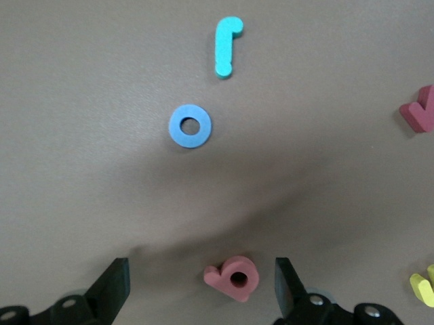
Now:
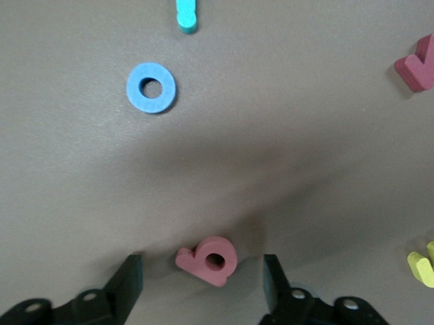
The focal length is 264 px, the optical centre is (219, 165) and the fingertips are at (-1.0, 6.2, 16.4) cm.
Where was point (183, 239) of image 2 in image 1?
[210, 258]
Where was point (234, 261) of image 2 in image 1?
[256, 279]
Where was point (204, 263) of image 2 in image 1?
[229, 280]
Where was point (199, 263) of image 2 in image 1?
[224, 281]
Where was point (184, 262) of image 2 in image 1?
[211, 279]
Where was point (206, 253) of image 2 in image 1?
[231, 272]
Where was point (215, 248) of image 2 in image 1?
[239, 268]
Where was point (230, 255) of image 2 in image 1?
[253, 274]
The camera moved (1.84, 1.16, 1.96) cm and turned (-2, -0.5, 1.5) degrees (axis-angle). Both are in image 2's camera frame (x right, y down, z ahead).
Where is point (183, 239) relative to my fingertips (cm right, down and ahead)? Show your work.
Match in image 1: (210, 258)
Lens distortion: small
Corrected for the turn = (210, 258) rotated by (2, 0.5, -1.5) degrees = (215, 248)
Parallax in x = 215 - 183 = 32 px
Pixels from centre = 215 - 219 = -4 px
Depth = (focal length * move right - pixels from centre * move ahead) / parallax = (264 * 1.84 - (-4) * 1.96) / 32 = (485.76 - (-7.84)) / 32 = 493.6 / 32 = 15.4 cm
Right of the camera = (x - centre x) * depth / focal length = (183 - 219) * 15.4 / 264 = -2.1 cm
Down from the camera = (y - centre y) * depth / focal length = (239 - 165) * 15.4 / 264 = 4.3 cm
From the fingertips = (right, down, depth) - fingertips = (-2.1, 4.3, 15.4) - (-1.0, 6.2, 16.4) = (-1.1, -1.9, -1.0) cm
Between the fingers? no
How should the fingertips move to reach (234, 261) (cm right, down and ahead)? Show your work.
Match in image 1: (256, 279)
Lens distortion: small
Corrected for the turn = (256, 279) rotated by (2, 0.5, -1.5) degrees = (261, 267)
Parallax in x = 261 - 234 = 27 px
Pixels from centre = 261 - 219 = 42 px
Depth = (focal length * move right - pixels from centre * move ahead) / parallax = (264 * 1.84 - 42 * 1.96) / 27 = (485.76 - 82.32) / 27 = 403.44 / 27 = 14.9 cm
Right of the camera = (x - centre x) * depth / focal length = (234 - 219) * 14.9 / 264 = 0.8 cm
Down from the camera = (y - centre y) * depth / focal length = (261 - 165) * 14.9 / 264 = 5.4 cm
From the fingertips = (right, down, depth) - fingertips = (0.8, 5.4, 14.9) - (-1.0, 6.2, 16.4) = (1.8, -0.8, -1.5) cm
Between the fingers? yes
